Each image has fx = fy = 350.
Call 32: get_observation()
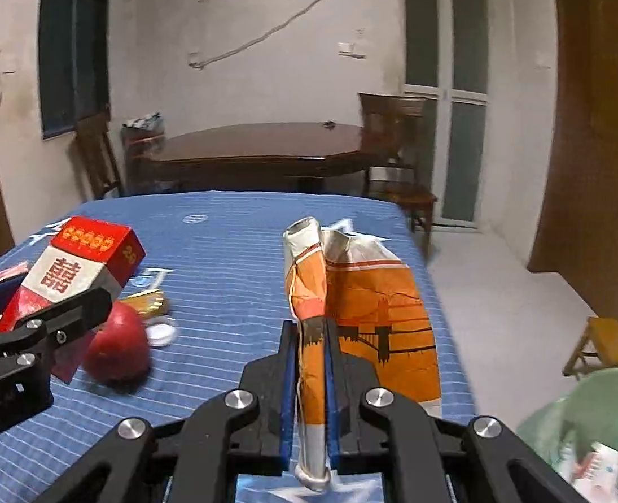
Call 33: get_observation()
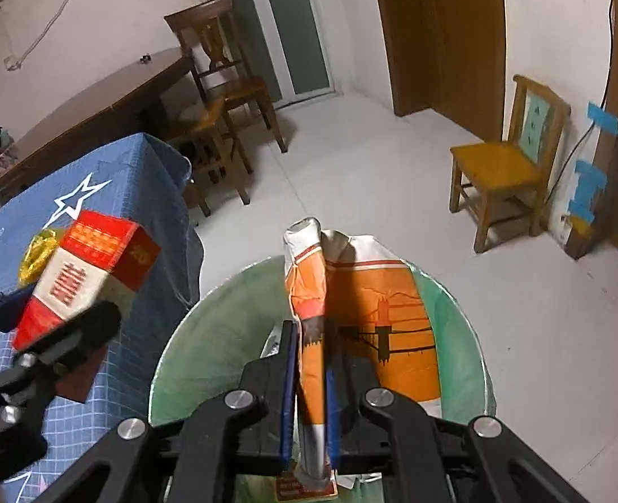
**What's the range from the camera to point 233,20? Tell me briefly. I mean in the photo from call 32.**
1.85 m from the camera.

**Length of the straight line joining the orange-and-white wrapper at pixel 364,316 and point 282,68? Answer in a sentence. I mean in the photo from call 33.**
That's roughly 2.36 m.

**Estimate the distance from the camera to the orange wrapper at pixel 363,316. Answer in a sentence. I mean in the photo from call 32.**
It's about 0.14 m away.

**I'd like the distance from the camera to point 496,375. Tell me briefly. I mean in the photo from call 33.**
About 0.79 m from the camera.

